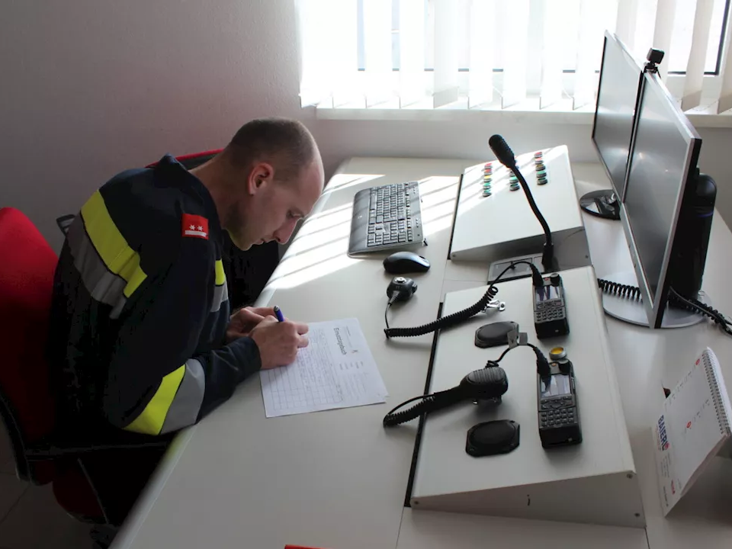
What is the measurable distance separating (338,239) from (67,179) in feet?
4.47

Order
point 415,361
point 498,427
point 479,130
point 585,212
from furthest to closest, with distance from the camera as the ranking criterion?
1. point 479,130
2. point 585,212
3. point 415,361
4. point 498,427

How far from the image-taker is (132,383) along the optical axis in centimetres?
113

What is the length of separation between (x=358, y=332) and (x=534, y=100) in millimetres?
1223

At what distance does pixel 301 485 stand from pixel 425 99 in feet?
5.25

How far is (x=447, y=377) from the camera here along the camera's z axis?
122cm

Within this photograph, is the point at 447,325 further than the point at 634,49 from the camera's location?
No

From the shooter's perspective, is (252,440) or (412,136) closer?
(252,440)

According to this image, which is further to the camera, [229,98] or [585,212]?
[229,98]

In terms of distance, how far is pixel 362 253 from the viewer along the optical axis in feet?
5.76

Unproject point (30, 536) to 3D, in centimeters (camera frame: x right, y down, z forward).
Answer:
(-88, 69, 188)

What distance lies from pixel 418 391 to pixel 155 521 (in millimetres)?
480

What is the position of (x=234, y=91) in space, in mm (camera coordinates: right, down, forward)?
(-440, -610, 2417)

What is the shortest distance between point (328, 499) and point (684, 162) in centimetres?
71

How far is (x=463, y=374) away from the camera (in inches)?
47.6

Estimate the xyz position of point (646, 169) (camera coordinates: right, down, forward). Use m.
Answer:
(0.54, -0.20, 1.43)

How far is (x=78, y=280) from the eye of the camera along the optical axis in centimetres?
122

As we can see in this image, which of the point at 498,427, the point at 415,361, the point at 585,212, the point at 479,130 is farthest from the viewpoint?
the point at 479,130

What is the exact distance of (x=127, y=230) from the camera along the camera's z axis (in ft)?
3.92

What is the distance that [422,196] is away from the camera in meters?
2.10

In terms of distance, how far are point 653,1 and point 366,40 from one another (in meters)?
0.83

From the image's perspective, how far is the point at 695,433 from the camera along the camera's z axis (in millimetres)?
978

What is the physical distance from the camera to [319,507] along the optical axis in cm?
101
